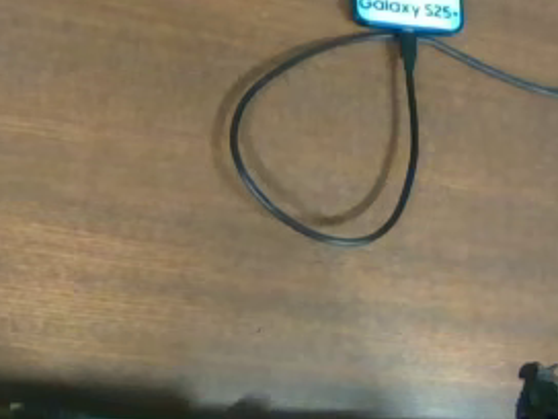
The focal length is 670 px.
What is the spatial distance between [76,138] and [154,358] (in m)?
0.130

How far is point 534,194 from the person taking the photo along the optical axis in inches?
18.07

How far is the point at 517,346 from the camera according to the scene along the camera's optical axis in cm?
44.2

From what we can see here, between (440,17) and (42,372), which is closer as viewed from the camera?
(42,372)

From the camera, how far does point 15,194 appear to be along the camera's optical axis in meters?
0.352

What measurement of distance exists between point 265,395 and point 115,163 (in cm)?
15.7

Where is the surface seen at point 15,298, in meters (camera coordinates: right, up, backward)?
(-0.142, -0.048, -0.347)

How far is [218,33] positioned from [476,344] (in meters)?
0.250

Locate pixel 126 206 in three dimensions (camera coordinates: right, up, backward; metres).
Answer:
(-0.087, 0.002, -0.371)

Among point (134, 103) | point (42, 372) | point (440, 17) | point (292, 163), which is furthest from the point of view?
point (440, 17)

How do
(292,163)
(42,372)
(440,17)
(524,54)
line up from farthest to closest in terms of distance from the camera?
1. (524,54)
2. (440,17)
3. (292,163)
4. (42,372)

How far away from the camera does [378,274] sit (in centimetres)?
41.7

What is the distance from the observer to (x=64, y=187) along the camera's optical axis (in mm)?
361

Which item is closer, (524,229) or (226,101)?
(226,101)

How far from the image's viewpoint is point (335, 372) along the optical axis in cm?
40.2

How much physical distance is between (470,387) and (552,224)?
0.122 m

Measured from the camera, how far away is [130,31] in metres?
0.381

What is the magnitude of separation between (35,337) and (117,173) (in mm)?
100

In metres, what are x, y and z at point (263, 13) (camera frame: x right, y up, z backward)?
(-0.010, 0.122, -0.410)

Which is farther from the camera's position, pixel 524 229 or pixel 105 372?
pixel 524 229

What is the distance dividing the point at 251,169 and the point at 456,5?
0.176 meters

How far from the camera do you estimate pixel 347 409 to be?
402 mm

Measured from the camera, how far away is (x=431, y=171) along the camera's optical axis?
436 millimetres
